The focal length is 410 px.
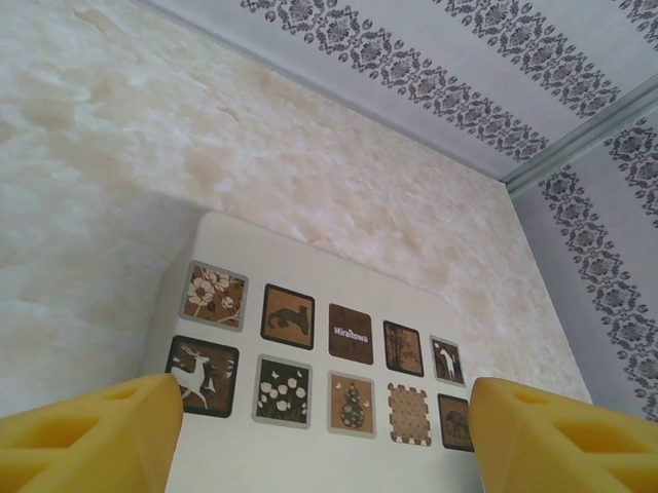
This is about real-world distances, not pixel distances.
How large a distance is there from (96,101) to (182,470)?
0.33 meters

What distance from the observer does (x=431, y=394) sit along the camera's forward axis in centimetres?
30.7

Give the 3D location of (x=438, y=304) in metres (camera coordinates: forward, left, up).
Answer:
(0.368, -0.106, -0.050)

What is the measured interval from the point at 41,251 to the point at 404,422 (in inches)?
11.01

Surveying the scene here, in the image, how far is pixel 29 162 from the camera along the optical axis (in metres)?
0.30

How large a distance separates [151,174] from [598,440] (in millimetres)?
366

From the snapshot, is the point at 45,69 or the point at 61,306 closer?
the point at 61,306

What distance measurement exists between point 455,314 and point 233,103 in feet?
1.24

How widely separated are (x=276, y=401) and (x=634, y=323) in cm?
67.3

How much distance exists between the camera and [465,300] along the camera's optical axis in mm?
548

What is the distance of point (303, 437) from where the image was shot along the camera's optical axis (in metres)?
0.23

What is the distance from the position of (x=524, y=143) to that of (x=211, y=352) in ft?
2.53

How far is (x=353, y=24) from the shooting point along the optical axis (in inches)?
21.55

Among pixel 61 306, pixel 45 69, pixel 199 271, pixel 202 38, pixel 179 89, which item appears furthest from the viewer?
pixel 202 38

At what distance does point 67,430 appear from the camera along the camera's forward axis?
73mm

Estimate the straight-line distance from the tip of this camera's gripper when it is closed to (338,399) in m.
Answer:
0.18

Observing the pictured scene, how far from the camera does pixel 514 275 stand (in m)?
0.66

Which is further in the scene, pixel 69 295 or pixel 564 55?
pixel 564 55

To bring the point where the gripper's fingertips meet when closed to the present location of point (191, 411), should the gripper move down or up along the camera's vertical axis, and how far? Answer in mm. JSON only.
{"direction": "down", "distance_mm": 49}

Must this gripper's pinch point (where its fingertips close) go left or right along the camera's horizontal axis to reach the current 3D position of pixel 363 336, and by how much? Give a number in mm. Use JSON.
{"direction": "right", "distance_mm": 29}

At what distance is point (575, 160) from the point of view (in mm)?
782

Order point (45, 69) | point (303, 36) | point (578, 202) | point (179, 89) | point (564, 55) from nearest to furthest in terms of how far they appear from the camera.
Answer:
point (45, 69), point (179, 89), point (303, 36), point (564, 55), point (578, 202)

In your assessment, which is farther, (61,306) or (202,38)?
(202,38)

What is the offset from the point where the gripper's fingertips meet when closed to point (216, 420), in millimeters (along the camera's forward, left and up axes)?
(118, 57, -56)

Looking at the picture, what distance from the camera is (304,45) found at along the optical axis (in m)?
0.56

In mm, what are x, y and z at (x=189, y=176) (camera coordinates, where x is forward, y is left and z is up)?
(383, 126, 70)

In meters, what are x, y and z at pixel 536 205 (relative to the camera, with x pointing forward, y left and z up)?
(0.831, -0.443, 0.091)
